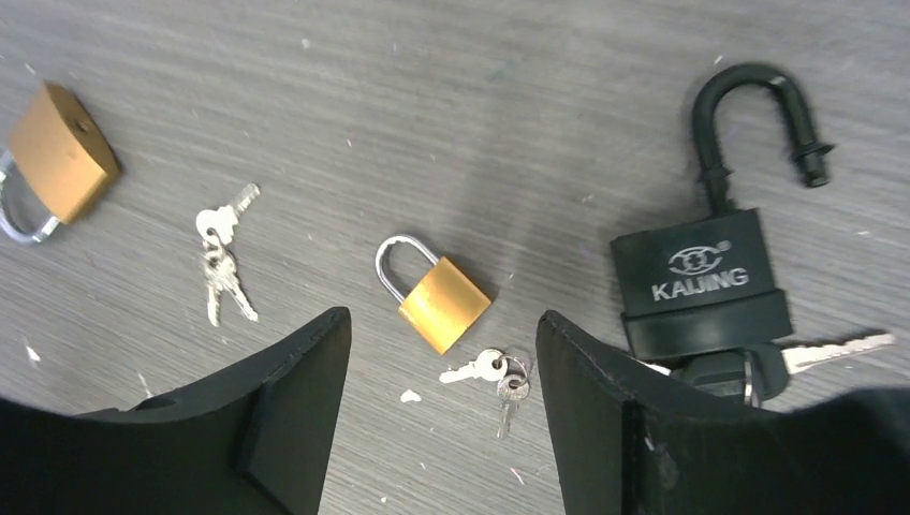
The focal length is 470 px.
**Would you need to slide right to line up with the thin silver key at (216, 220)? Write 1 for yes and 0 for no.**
0

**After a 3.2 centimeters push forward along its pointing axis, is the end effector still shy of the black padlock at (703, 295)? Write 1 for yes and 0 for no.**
0

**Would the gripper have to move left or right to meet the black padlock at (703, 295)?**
Right

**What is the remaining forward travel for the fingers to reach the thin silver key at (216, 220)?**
Approximately 10.1 centimeters

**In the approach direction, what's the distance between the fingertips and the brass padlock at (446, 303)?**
Approximately 4.0 centimeters

